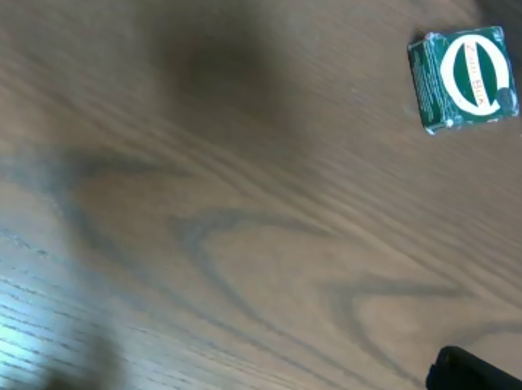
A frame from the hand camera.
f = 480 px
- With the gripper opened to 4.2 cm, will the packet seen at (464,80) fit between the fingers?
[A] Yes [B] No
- B
